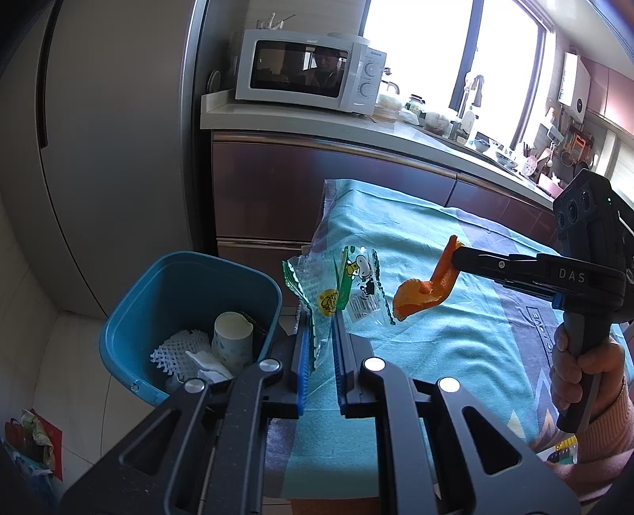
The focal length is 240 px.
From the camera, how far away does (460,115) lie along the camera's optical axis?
986mm

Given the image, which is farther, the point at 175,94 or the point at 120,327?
the point at 175,94

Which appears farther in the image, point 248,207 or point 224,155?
point 248,207

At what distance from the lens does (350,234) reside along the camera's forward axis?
12.02 inches

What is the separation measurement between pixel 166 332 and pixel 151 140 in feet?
1.307

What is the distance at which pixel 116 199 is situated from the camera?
1.482 ft

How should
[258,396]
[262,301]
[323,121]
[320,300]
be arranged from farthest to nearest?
[323,121]
[262,301]
[320,300]
[258,396]

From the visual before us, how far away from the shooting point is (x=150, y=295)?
0.269 meters

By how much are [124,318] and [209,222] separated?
0.538 meters

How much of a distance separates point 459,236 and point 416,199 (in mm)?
117

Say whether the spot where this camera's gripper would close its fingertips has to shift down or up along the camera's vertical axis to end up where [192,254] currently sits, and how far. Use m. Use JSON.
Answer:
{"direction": "up", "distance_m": 0.037}

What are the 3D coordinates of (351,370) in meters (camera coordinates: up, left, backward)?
(-0.041, -0.011, -0.080)

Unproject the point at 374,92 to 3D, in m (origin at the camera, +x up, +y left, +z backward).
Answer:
(0.539, -0.178, -0.655)

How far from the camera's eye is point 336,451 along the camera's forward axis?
12.4 cm

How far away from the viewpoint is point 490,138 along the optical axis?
1.194 m

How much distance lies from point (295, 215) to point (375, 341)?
0.544 m

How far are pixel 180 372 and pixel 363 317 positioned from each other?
28.4 cm

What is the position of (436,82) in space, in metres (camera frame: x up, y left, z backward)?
(0.990, -0.660, -1.005)

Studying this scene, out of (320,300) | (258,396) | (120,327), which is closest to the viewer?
(258,396)

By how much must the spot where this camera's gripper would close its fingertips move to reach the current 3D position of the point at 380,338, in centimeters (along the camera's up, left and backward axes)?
(-3.7, -5.4, -7.0)

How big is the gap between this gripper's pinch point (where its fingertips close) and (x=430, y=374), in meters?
0.127

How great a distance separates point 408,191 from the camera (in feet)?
2.242

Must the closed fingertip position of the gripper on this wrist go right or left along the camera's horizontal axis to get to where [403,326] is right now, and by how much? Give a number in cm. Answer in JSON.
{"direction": "right", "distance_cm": 7.9}

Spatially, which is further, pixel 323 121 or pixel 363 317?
pixel 323 121

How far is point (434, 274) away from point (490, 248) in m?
0.310

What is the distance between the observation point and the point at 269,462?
11.6 cm

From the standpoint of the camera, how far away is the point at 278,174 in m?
0.601
